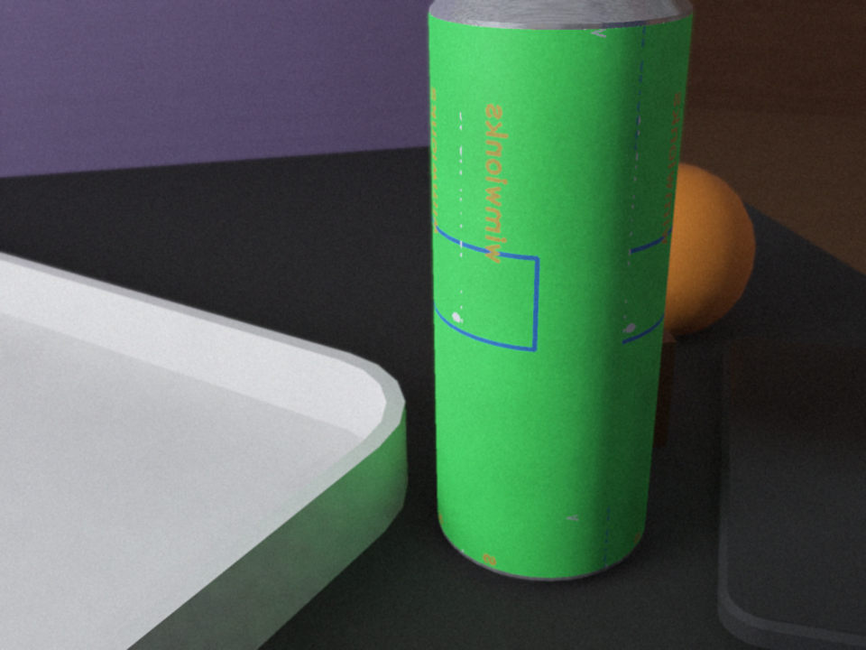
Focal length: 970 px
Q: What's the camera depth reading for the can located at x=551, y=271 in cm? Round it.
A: About 19 centimeters
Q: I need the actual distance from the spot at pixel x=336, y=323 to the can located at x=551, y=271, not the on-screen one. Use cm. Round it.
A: About 18 centimeters
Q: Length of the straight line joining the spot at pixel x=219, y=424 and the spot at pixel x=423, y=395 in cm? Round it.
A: About 7 centimeters
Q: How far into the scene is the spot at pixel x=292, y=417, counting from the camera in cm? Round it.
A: About 30 centimeters
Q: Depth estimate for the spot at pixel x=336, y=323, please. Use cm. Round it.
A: About 37 centimeters
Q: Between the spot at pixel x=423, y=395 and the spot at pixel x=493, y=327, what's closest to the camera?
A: The spot at pixel x=493, y=327
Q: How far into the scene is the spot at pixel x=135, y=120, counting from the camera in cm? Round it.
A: About 56 centimeters
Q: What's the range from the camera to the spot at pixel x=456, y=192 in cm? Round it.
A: About 20 centimeters
